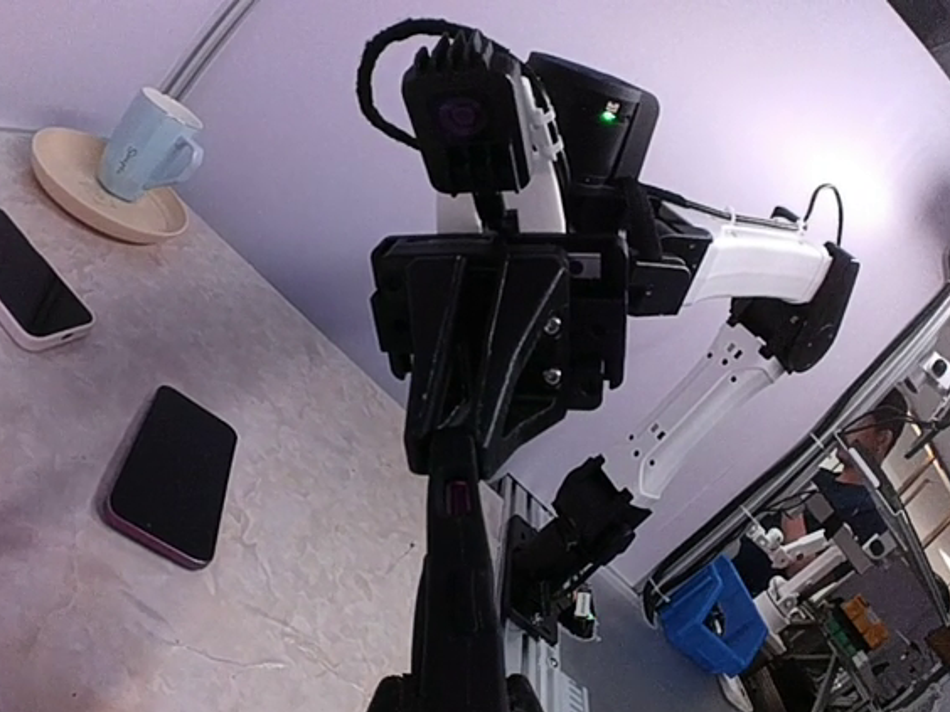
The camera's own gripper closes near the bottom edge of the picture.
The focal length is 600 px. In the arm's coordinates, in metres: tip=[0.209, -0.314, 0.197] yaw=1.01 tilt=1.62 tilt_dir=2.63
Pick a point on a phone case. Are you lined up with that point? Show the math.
Phone case: at (32, 344)
Going straight down, the gripper lands: below the picture
Offset right in the picture: about -0.202 m
Offset up in the picture: about 0.245 m
Picture right, in the arm's axes = (cos(yaw), sin(yaw)) = (cos(1.01), sin(1.01)) = (0.532, 0.847)
Picture up, in the arm's axes = (-sin(yaw), cos(yaw)) = (-0.847, 0.532)
Move = offset right * picture right + offset up * picture up = -0.202 * (0.532, 0.847) + 0.245 * (-0.847, 0.532) = (-0.315, -0.041) m
New position = tip + move = (0.209, -0.314) + (-0.315, -0.041) = (-0.106, -0.355) m
Distance to move = sqrt((-0.315)^2 + (-0.041)^2) = 0.318 m
Lined up (within 0.02 m)? 0.318 >= 0.02, so no
